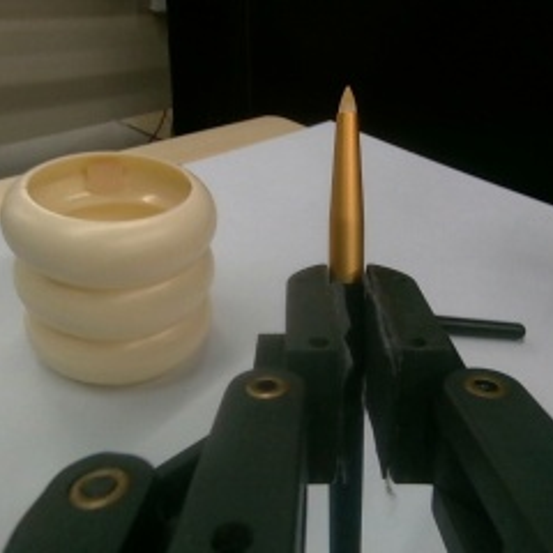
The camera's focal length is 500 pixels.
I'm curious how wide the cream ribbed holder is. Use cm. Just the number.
9.5
